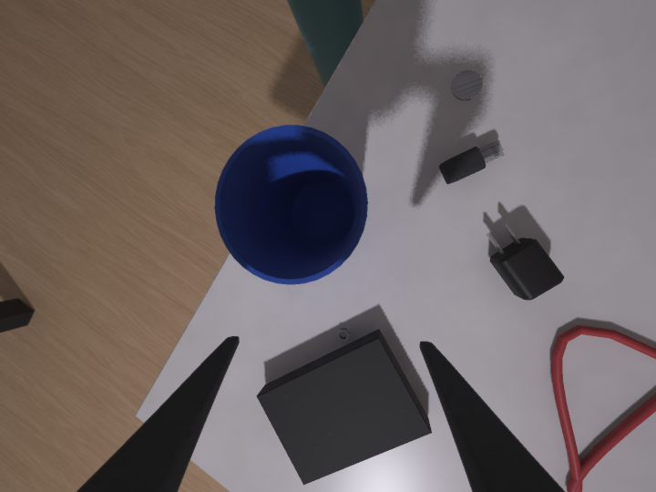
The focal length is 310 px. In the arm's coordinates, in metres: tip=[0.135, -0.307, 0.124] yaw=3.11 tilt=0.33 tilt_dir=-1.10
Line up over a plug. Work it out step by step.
Plug: at (469, 162)
Where the gripper would land: (347, 303)
Error right in the picture: about 0.089 m
Error up in the picture: about 0.114 m
Picture right, in the arm's axes = (cos(yaw), sin(yaw)) = (cos(3.11), sin(3.11)) = (-1.000, 0.032)
Picture up, in the arm's axes = (-sin(yaw), cos(yaw)) = (-0.032, -1.000)
Move = error right * picture right + error up * picture up = 0.089 * (-1.000, 0.032) + 0.114 * (-0.032, -1.000) = (-0.093, -0.111) m
New position = tip + move = (0.135, -0.307) + (-0.093, -0.111) = (0.042, -0.418) m
Length of the move = sqrt((-0.093)^2 + (-0.111)^2) = 0.145 m
Already lined up (within 0.02 m)? 0.145 >= 0.02, so no
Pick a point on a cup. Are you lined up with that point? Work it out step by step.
Cup: at (291, 204)
Where the gripper would land: (347, 303)
Error right in the picture: about -0.049 m
Error up in the picture: about 0.084 m
Picture right, in the arm's axes = (cos(yaw), sin(yaw)) = (cos(3.11), sin(3.11)) = (-1.000, 0.032)
Picture up, in the arm's axes = (-sin(yaw), cos(yaw)) = (-0.032, -1.000)
Move = error right * picture right + error up * picture up = -0.049 * (-1.000, 0.032) + 0.084 * (-0.032, -1.000) = (0.046, -0.086) m
New position = tip + move = (0.135, -0.307) + (0.046, -0.086) = (0.181, -0.393) m
Length of the move = sqrt(0.046^2 + (-0.086)^2) = 0.098 m
Lined up (within 0.02 m)? 0.098 >= 0.02, so no
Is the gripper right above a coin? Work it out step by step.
Coin: at (466, 85)
Where the gripper would land: (347, 303)
Error right in the picture: about 0.088 m
Error up in the picture: about 0.175 m
Picture right, in the arm's axes = (cos(yaw), sin(yaw)) = (cos(3.11), sin(3.11)) = (-1.000, 0.032)
Picture up, in the arm's axes = (-sin(yaw), cos(yaw)) = (-0.032, -1.000)
Move = error right * picture right + error up * picture up = 0.088 * (-1.000, 0.032) + 0.175 * (-0.032, -1.000) = (-0.094, -0.172) m
New position = tip + move = (0.135, -0.307) + (-0.094, -0.172) = (0.041, -0.479) m
Length of the move = sqrt((-0.094)^2 + (-0.172)^2) = 0.196 m
Lined up (within 0.02 m)? 0.196 >= 0.02, so no
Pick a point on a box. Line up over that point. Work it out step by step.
Box: at (343, 408)
Where the gripper would land: (347, 303)
Error right in the picture: about 0.001 m
Error up in the picture: about -0.079 m
Picture right, in the arm's axes = (cos(yaw), sin(yaw)) = (cos(3.11), sin(3.11)) = (-1.000, 0.032)
Picture up, in the arm's axes = (-sin(yaw), cos(yaw)) = (-0.032, -1.000)
Move = error right * picture right + error up * picture up = 0.001 * (-1.000, 0.032) + (-0.079) * (-0.032, -1.000) = (0.002, 0.079) m
New position = tip + move = (0.135, -0.307) + (0.002, 0.079) = (0.137, -0.228) m
Length of the move = sqrt(0.002^2 + 0.079^2) = 0.079 m
Already lined up (within 0.02 m)? 0.079 >= 0.02, so no
